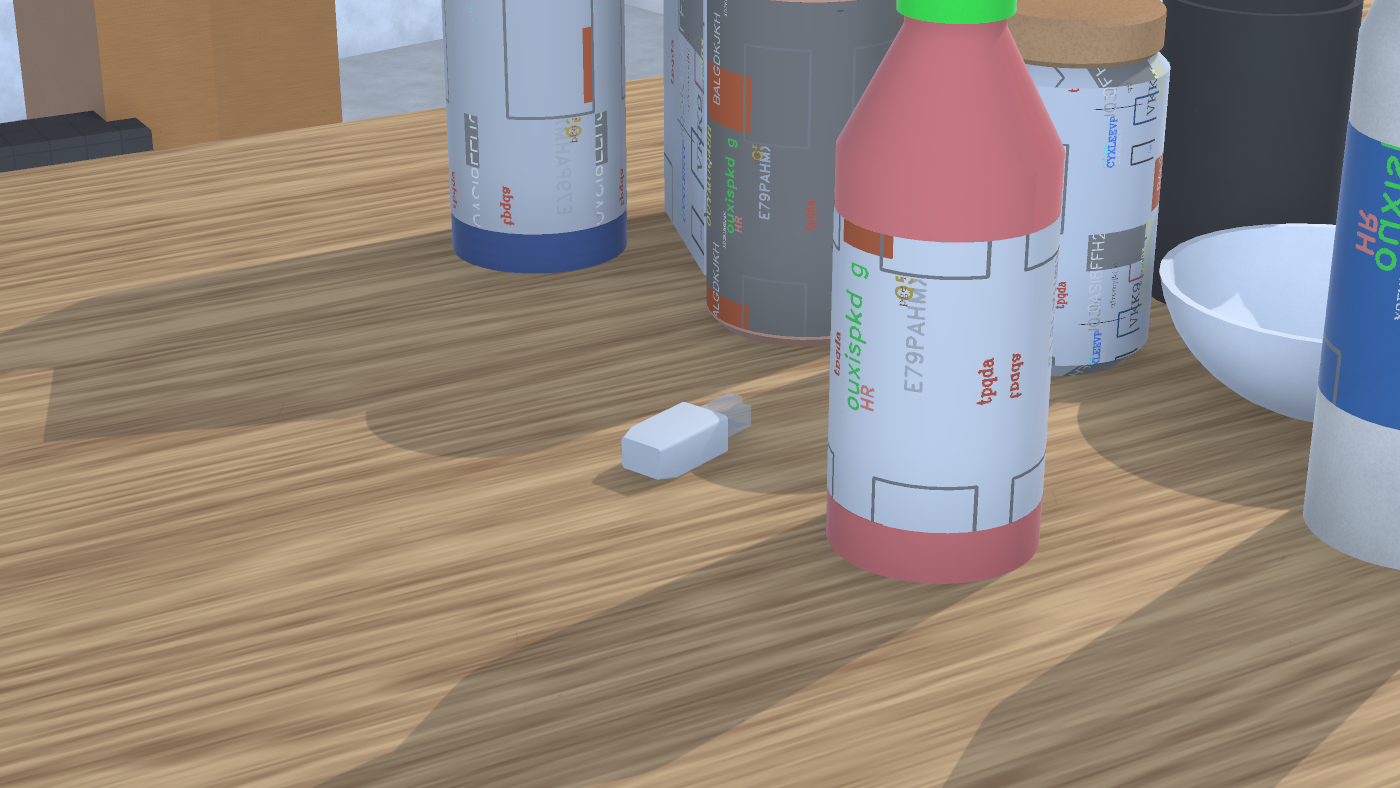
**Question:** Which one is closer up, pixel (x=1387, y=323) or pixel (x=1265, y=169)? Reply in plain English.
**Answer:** Depth-wise, of pixel (x=1387, y=323) and pixel (x=1265, y=169), the nearer is pixel (x=1387, y=323).

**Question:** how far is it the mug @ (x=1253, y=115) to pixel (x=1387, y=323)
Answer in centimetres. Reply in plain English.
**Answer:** A string stretched from the mug @ (x=1253, y=115) to pixel (x=1387, y=323) would measure 18.0 cm.

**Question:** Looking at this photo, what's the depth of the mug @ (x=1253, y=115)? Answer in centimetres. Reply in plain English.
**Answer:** In camera coordinates, the mug @ (x=1253, y=115) has a depth of 75.3 cm.

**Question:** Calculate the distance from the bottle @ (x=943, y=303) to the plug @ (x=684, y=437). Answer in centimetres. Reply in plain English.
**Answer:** The segment joining the bottle @ (x=943, y=303) and the plug @ (x=684, y=437) has a length of 11.6 cm.

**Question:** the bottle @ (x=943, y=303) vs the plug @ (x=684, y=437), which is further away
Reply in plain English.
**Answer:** Ranking the bottle @ (x=943, y=303) and the plug @ (x=684, y=437) by depth, the farther comes out as the plug.

